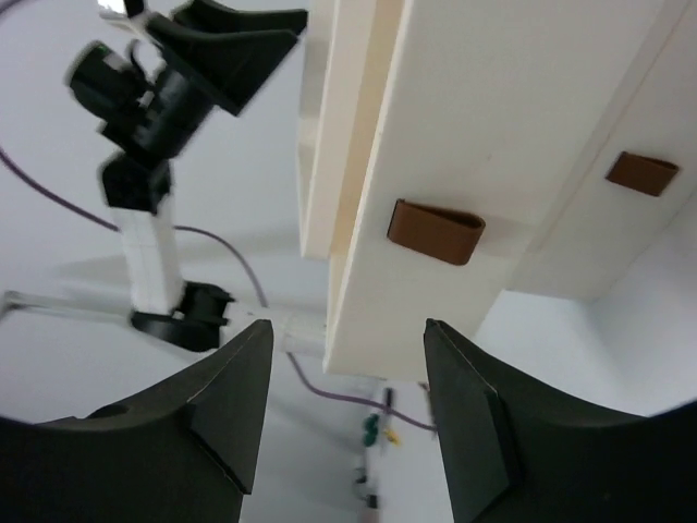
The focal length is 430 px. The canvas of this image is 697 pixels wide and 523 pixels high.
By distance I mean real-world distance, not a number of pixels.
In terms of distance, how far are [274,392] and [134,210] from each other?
831 mm

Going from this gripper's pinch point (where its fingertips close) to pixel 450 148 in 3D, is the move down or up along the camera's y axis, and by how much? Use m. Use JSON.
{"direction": "up", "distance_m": 0.066}

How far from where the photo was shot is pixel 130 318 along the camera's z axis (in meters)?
0.610

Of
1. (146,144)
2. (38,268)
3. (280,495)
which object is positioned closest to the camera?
(146,144)

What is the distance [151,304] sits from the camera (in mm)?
603

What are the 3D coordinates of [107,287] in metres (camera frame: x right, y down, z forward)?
(-0.566, 0.046, 0.966)

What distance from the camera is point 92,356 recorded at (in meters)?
1.055

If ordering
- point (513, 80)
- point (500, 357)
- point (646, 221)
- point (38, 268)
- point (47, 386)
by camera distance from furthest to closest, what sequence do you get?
point (47, 386) > point (38, 268) > point (500, 357) > point (646, 221) > point (513, 80)

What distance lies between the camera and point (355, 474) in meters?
1.459

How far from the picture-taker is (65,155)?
795mm

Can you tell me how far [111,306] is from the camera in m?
0.994

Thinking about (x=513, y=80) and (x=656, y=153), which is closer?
(x=513, y=80)

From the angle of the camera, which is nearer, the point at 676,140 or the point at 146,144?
the point at 676,140

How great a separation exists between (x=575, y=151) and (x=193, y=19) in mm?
400

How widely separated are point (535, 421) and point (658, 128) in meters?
0.262

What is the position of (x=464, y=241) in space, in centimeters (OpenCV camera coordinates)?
(4.4, -1.0, 17.5)

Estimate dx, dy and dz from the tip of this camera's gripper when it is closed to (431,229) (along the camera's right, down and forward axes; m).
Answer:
(0.034, -0.037, 0.026)

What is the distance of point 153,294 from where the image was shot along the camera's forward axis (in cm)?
59.3

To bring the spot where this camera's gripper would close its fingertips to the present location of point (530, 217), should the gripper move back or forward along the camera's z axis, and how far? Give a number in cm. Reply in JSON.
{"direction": "forward", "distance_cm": 3.2}

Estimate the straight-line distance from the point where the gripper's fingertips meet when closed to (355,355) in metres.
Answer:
0.102

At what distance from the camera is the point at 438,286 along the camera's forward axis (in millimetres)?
208

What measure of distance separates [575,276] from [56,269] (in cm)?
102.7

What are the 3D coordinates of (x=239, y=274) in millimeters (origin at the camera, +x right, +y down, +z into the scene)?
(-274, 17, 1002)

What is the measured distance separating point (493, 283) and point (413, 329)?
0.165ft

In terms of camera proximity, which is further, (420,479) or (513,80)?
(420,479)

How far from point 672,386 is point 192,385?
0.991 feet

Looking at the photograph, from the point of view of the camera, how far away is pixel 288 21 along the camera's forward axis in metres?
0.419
